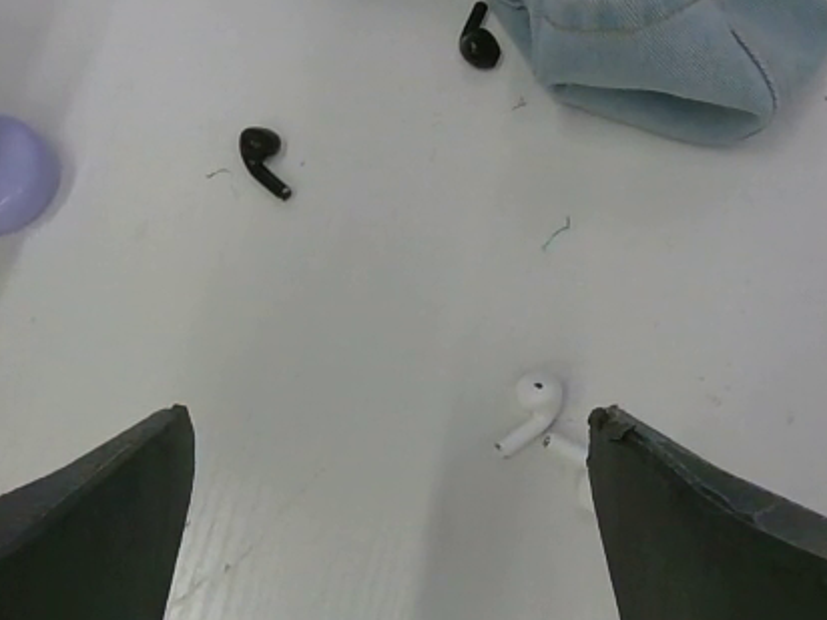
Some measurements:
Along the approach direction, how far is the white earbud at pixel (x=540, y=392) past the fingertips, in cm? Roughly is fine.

Something like 7 centimeters.

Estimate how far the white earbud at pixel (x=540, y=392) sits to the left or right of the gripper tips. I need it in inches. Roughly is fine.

About 2 inches to the right, I think.

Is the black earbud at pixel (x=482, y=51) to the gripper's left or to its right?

Right, that's it.

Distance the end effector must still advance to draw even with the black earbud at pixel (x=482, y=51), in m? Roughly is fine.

Approximately 0.21 meters.

